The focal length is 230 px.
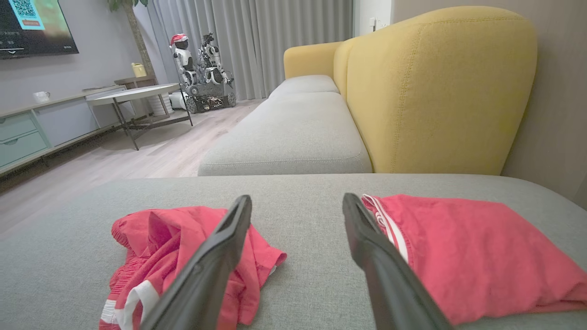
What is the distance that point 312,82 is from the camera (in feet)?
7.00

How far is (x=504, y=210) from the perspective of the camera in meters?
0.31

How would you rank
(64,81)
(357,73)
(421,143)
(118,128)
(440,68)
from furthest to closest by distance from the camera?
(118,128) > (64,81) > (357,73) > (421,143) > (440,68)

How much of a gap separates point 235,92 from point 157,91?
195.5 centimetres

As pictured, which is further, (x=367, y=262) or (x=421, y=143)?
(x=421, y=143)

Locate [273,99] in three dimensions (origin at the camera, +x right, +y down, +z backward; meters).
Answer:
(-0.133, -0.536, -1.442)

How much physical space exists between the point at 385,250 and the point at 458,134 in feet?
1.95

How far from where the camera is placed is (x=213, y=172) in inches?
28.13

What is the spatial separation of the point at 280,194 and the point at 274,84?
3.71 m

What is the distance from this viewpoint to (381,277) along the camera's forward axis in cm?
7.0

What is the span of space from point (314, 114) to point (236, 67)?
328.1 centimetres

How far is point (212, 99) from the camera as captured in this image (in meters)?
3.29

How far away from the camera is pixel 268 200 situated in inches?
16.31

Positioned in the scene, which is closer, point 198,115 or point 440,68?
point 440,68

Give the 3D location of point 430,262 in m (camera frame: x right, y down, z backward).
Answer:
(0.148, 0.086, -0.242)

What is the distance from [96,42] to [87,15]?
0.917ft

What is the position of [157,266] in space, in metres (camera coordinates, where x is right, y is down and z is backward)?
(-0.141, 0.086, -0.230)

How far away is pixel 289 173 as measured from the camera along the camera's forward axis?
685mm

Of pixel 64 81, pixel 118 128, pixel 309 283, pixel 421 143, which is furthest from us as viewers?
pixel 118 128

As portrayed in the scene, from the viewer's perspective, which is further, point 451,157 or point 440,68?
point 451,157

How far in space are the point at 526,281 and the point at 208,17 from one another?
4.38 m

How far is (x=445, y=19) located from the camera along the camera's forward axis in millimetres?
452

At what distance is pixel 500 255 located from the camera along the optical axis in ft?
0.78
